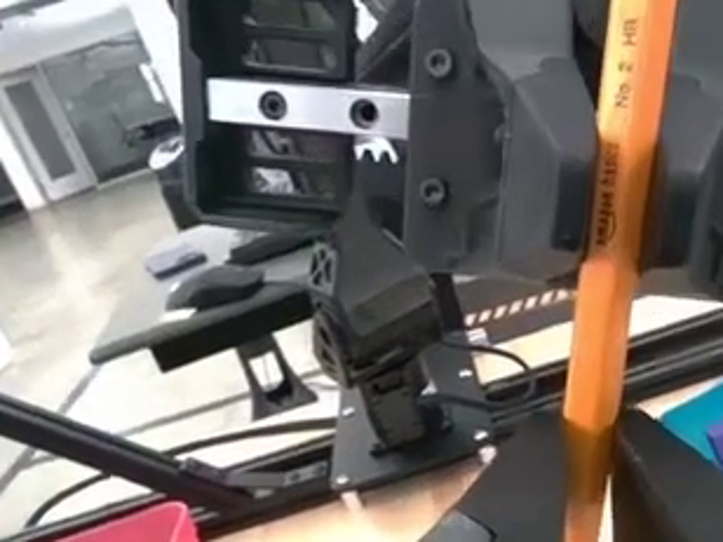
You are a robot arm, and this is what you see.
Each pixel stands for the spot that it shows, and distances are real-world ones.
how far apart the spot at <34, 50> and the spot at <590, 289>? 5305 millimeters
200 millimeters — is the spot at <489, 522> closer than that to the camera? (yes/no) Yes
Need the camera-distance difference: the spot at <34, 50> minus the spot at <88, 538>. 4360 millimeters
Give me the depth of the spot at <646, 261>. 97 millimeters
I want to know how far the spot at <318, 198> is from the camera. 188 millimeters
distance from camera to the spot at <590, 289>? 98 millimeters
